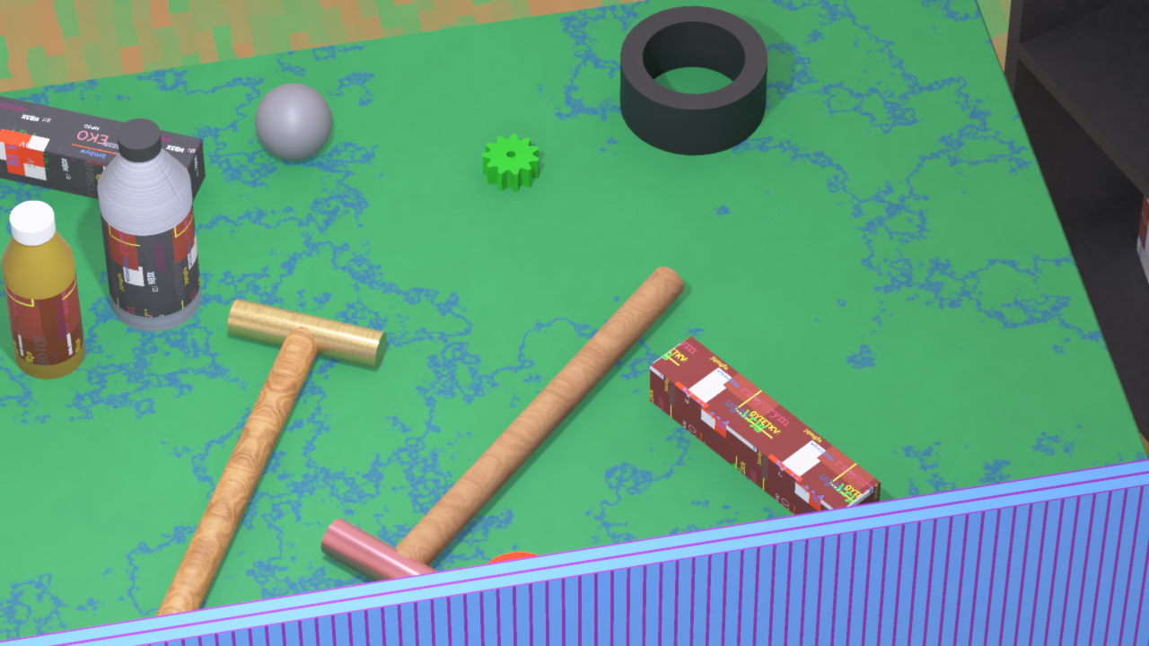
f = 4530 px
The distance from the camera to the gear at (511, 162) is 331 centimeters.
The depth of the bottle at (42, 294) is 313 centimeters.
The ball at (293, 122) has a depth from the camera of 329 centimeters.
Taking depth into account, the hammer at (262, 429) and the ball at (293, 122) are 27 centimeters apart.
